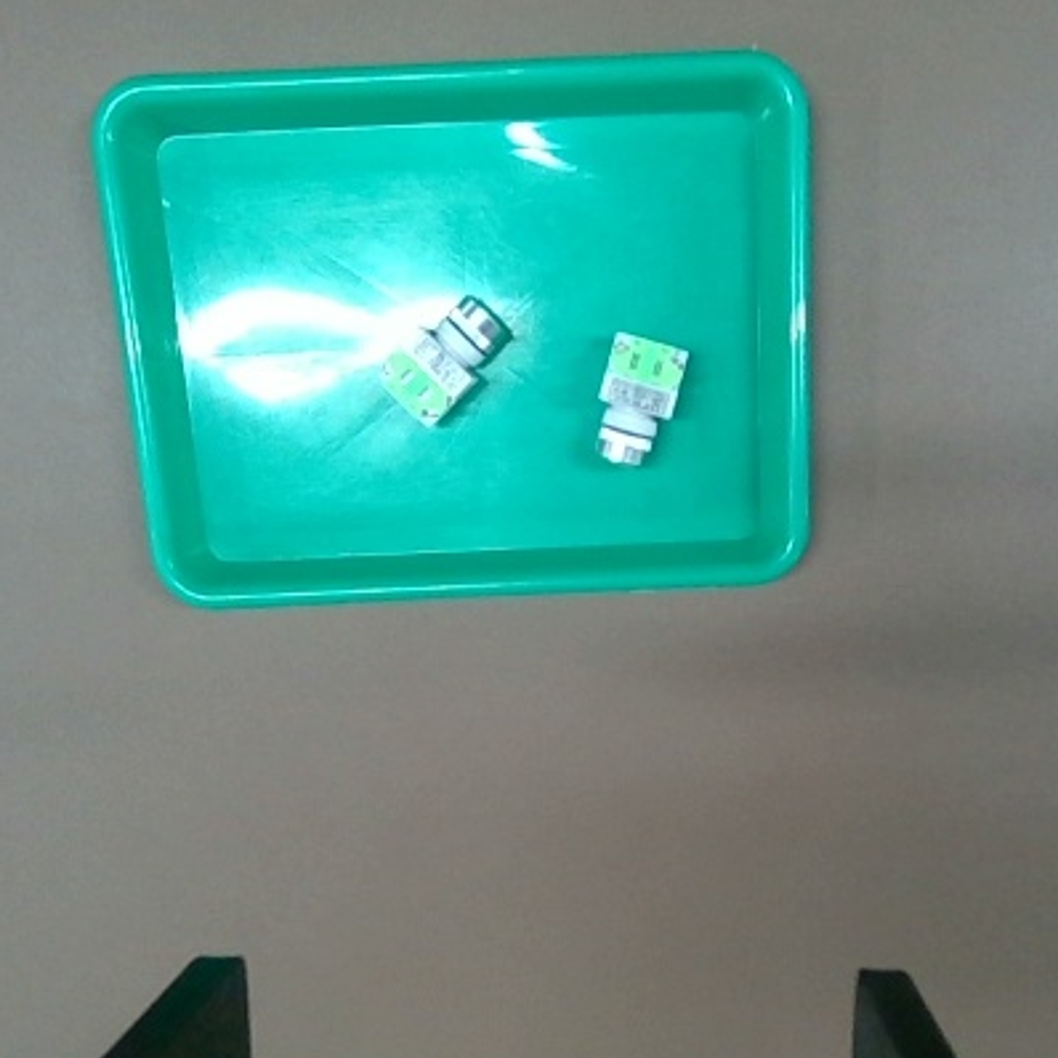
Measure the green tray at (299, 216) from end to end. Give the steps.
Real size: about 33.4 cm
Endpoints: (126, 344), (803, 315)
Apparent size = sqrt((803 - 126)^2 + (344 - 315)^2) = 678 px
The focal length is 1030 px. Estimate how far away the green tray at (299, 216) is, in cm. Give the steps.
Depth = focal length * real size / apparent size = 1030 * 33.4 / 678 = 50.7 cm
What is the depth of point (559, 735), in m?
0.578
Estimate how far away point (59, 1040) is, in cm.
61.7
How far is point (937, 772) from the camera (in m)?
0.589
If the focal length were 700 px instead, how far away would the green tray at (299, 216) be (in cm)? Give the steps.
Depth = focal length * real size / apparent size = 700 * 33.4 / 678 = 34.5 cm
